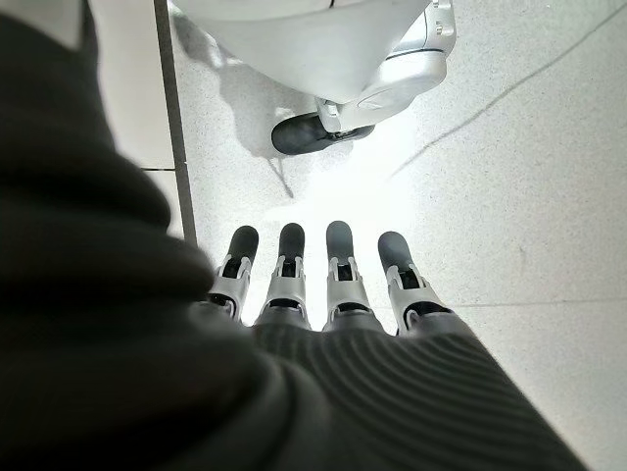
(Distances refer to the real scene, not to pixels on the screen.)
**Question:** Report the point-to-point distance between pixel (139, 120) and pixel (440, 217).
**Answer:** 48.7 cm.

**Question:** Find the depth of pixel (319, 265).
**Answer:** 53.7 cm.

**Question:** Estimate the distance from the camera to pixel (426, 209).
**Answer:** 50.9 cm.

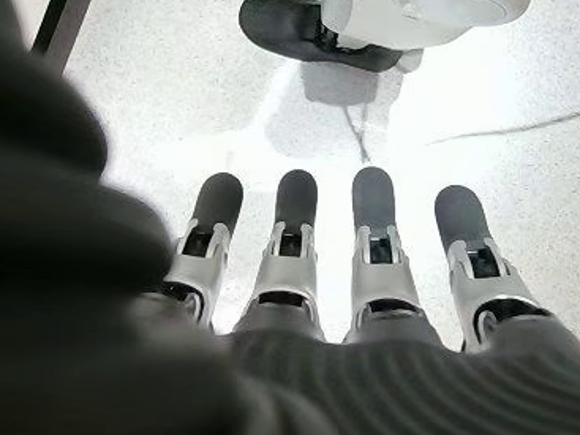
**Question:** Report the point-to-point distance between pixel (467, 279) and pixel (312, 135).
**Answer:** 41.9 cm.

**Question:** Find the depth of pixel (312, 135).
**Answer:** 50.9 cm.

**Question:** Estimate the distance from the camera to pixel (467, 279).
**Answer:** 10.3 cm.

